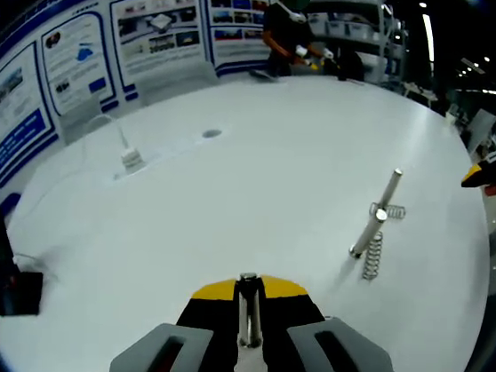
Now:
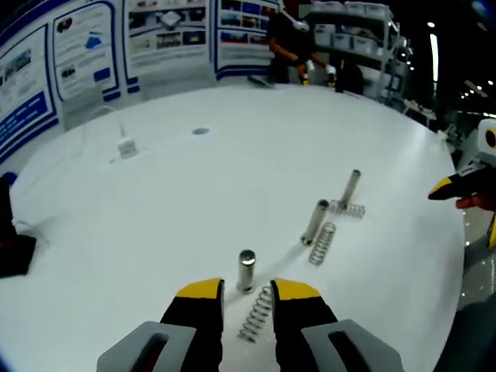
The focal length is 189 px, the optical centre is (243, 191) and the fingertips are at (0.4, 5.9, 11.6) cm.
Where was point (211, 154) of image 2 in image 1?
[226, 158]
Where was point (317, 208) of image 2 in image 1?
[372, 221]
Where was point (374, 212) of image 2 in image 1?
[412, 211]
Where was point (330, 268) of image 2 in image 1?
[381, 279]
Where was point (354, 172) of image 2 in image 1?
[394, 174]
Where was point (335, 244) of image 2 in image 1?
[383, 252]
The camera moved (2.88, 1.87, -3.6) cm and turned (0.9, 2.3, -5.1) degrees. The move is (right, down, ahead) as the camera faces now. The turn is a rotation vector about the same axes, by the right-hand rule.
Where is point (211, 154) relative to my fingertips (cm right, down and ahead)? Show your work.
Match in image 1: (226, 158)
Lens distortion: too large to triangulate
Depth by eye ≈ 33.7 cm
Right of the camera ≈ -6.0 cm
Down from the camera ≈ -6.9 cm
From the fingertips = (right, down, depth) − fingertips = (-6.0, -6.9, 33.7) − (0.4, 5.9, 11.6) = (-6.4, -12.8, 22.1) cm
Would closing now pinch that exact spot? no
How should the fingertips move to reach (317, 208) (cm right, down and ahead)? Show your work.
Match in image 1: (372, 221)
Lens distortion: too large to triangulate
Depth by eye ≈ 16.2 cm
Right of the camera ≈ 6.7 cm
Down from the camera ≈ 1.5 cm
From the fingertips = (right, down, depth) − fingertips = (6.7, 1.5, 16.2) − (0.4, 5.9, 11.6) = (6.3, -4.4, 4.6) cm
Would closing now pinch that exact spot? no
